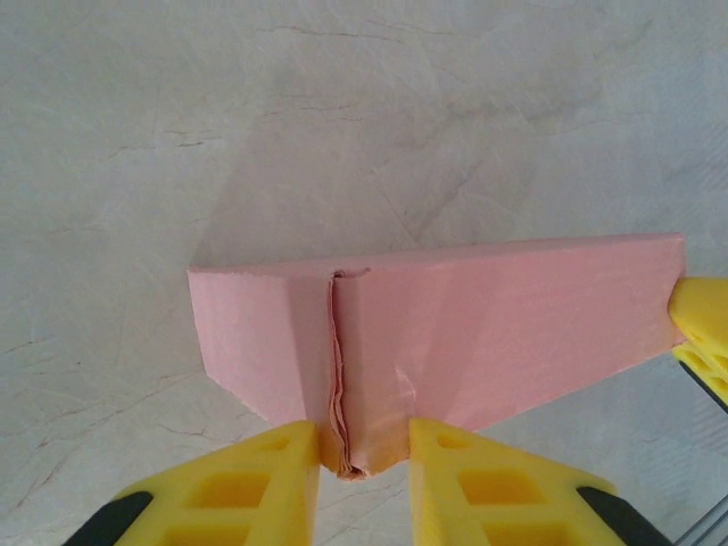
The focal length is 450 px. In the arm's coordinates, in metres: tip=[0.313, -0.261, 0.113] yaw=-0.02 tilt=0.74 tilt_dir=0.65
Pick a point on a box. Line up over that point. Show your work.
Box: pixel (478, 330)
Where the gripper would land: (361, 443)
Gap right in the image ≈ 0.029 m
Gap up in the image ≈ 0.022 m
Image right, in the arm's axes = (cos(yaw), sin(yaw)) = (cos(-0.02), sin(-0.02)) = (1.000, -0.020)
Image up, in the arm's axes = (-sin(yaw), cos(yaw)) = (0.020, 1.000)
Move = gap right × image right + gap up × image up = 0.029 × (1.000, -0.020) + 0.022 × (0.020, 1.000) = (0.029, 0.021) m
Target = tip + move = (0.313, -0.261) + (0.029, 0.021) = (0.342, -0.240) m
Length of the move = √(0.029² + 0.021²) = 0.036 m
Lined up before the move (within 0.02 m)? 0.036 ≥ 0.02, so no
